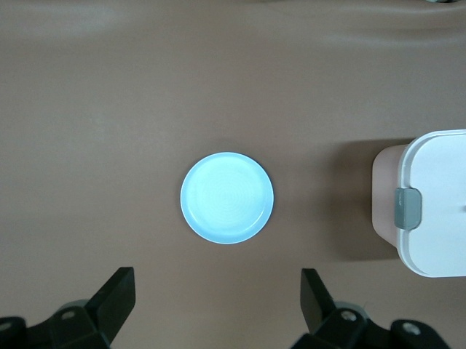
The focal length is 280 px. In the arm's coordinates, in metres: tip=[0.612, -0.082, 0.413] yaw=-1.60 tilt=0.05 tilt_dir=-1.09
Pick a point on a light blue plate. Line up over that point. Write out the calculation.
Light blue plate: at (227, 190)
Going straight down, the gripper lands at: (221, 195)
Offset right in the image ≈ 0.012 m
Offset up in the image ≈ 0.009 m
Image right, in the arm's axes = (cos(yaw), sin(yaw)) = (cos(-1.60), sin(-1.60)) = (-0.029, -1.000)
Image up, in the arm's axes = (-sin(yaw), cos(yaw)) = (1.000, -0.029)
Move = offset right * image right + offset up * image up = 0.012 * (-0.029, -1.000) + 0.009 * (1.000, -0.029) = (0.009, -0.012) m
New position = tip + move = (0.612, -0.082) + (0.009, -0.012) = (0.621, -0.094) m
Distance to move = sqrt(0.009^2 + (-0.012)^2) = 0.015 m
Lined up to begin with (within 0.02 m)? 0.015 < 0.02, so yes
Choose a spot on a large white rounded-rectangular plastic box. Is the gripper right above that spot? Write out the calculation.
Large white rounded-rectangular plastic box: at (418, 176)
Going straight down, the gripper lands at: (221, 195)
Offset right in the image ≈ 0.305 m
Offset up in the image ≈ 0.042 m
Image right, in the arm's axes = (cos(yaw), sin(yaw)) = (cos(-1.60), sin(-1.60)) = (-0.029, -1.000)
Image up, in the arm's axes = (-sin(yaw), cos(yaw)) = (1.000, -0.029)
Move = offset right * image right + offset up * image up = 0.305 * (-0.029, -1.000) + 0.042 * (1.000, -0.029) = (0.033, -0.306) m
New position = tip + move = (0.612, -0.082) + (0.033, -0.306) = (0.645, -0.388) m
Distance to move = sqrt(0.033^2 + (-0.306)^2) = 0.308 m
Lined up (within 0.02 m)? 0.308 >= 0.02, so no
